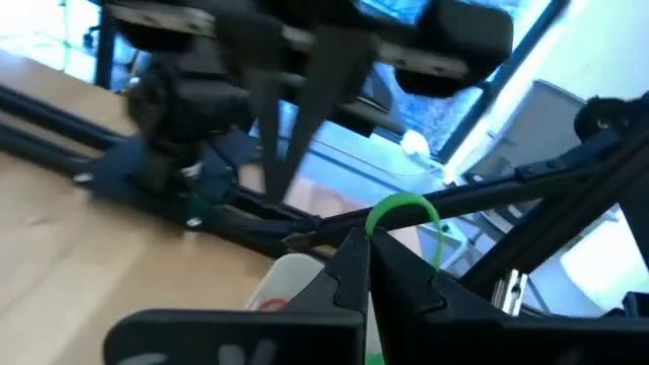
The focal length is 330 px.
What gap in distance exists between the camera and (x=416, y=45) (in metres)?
0.16

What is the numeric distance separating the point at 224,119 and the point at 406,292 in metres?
0.26

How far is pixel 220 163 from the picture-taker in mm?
398

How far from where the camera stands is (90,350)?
223 mm

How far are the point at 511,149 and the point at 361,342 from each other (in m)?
1.80

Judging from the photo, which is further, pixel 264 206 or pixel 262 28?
pixel 264 206

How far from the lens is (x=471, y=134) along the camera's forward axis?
8.067ft

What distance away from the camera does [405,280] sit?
69mm

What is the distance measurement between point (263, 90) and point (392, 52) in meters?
0.07

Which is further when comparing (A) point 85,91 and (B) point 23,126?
(A) point 85,91

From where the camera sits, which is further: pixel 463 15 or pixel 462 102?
pixel 462 102

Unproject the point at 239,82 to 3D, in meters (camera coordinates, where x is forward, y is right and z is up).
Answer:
(0.171, -0.046, 0.054)

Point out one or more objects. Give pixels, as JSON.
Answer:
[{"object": "green rubber band", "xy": [403, 212]}]

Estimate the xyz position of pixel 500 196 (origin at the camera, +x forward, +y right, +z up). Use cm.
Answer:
(28.2, 14.9, -0.9)

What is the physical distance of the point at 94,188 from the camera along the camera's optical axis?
29.5 centimetres

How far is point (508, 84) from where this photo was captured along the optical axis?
7.175 ft

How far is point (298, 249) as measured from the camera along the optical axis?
35.2 centimetres

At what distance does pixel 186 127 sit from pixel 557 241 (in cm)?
34.5
